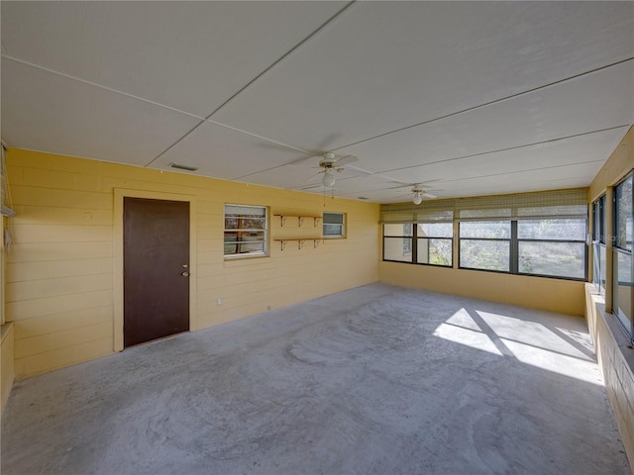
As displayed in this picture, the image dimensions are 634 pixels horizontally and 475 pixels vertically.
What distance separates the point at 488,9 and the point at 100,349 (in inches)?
177

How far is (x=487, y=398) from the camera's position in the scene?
243 cm

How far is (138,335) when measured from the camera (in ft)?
11.4

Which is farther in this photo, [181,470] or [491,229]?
[491,229]

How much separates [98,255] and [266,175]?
233cm

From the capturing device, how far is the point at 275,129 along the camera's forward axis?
2125 millimetres

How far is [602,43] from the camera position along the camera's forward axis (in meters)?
1.14

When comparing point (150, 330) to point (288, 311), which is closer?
point (150, 330)

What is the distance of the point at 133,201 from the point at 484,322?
5623 mm

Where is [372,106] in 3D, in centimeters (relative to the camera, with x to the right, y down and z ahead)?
(37, -87, 174)

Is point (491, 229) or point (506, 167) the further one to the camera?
point (491, 229)

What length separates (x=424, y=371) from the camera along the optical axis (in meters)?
2.88

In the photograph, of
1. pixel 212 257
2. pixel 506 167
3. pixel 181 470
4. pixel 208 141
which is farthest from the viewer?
pixel 212 257

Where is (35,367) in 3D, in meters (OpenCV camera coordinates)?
(-2.97, 1.37, 2.76)

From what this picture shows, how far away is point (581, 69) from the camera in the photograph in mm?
1331

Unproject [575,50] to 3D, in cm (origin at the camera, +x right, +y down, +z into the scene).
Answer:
(117, -85, 119)

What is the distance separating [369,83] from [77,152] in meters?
3.19

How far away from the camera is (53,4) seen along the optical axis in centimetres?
97

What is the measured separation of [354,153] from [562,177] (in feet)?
11.4

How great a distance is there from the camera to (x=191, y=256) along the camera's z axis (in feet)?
13.0

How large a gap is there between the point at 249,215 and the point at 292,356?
2.65m

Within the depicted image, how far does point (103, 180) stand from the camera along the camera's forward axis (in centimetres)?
318

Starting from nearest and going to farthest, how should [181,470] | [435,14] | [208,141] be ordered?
[435,14], [181,470], [208,141]
